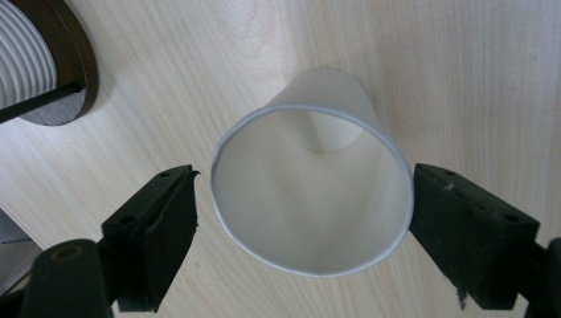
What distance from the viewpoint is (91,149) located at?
0.233 metres

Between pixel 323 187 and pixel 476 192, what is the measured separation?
8.3 centimetres

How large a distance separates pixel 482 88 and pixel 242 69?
13.3cm

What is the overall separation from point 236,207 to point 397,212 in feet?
0.172

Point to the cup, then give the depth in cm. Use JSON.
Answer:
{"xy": [311, 199], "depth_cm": 13.8}

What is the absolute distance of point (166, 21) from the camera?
0.551ft

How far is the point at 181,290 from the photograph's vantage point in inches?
12.52

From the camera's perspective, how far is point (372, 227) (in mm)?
98

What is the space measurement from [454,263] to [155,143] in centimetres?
20.4

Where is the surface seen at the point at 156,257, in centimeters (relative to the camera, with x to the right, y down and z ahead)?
(-3.0, 2.4, 7.0)

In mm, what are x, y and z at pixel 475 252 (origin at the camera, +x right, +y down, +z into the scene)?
(45, 21, 65)

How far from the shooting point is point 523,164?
16.8cm

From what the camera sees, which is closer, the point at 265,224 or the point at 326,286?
the point at 265,224

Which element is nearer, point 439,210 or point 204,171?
point 439,210

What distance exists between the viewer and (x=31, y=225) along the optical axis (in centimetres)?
31.1

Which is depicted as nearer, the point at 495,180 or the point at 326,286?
the point at 495,180

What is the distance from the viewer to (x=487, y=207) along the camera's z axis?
0.064m

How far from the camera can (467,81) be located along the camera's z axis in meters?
0.152
